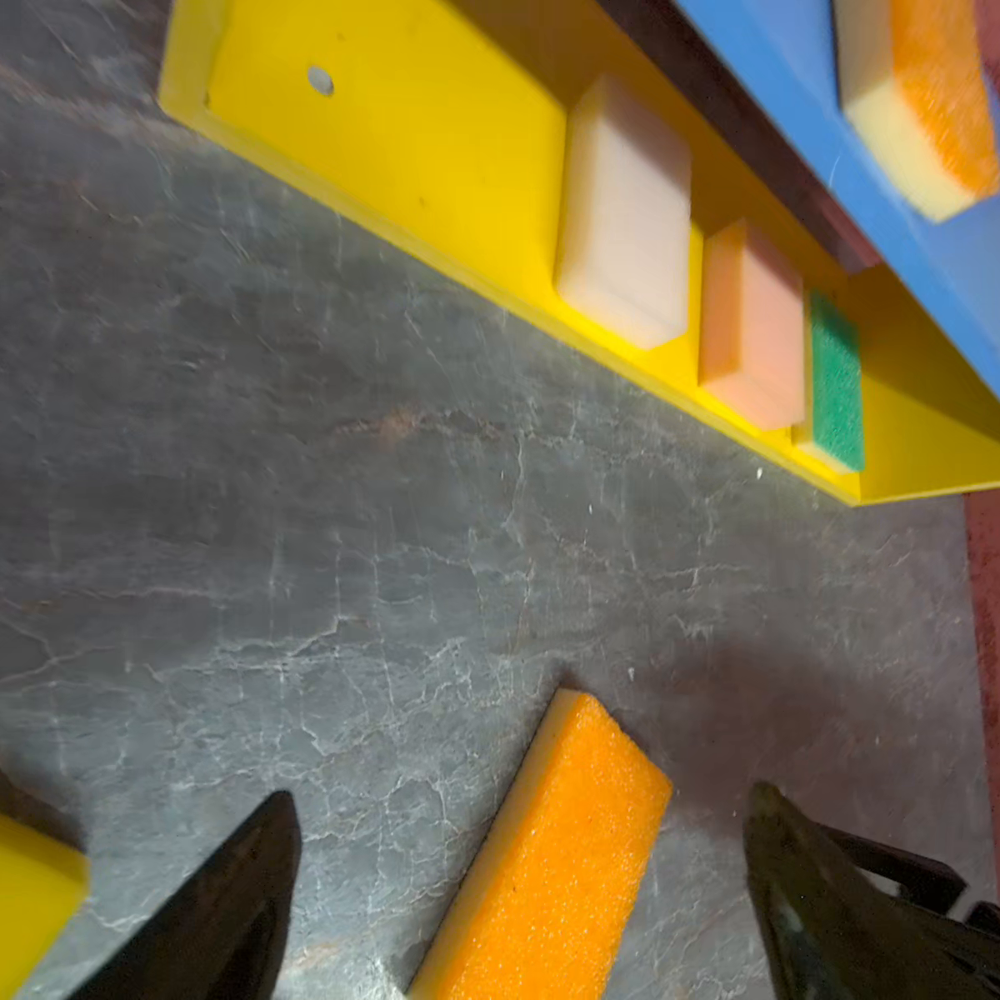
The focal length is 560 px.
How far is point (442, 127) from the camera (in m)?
0.243
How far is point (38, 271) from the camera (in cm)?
16.0
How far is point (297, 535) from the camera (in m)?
0.194
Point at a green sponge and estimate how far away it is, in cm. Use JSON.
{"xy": [831, 435], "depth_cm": 39.6}
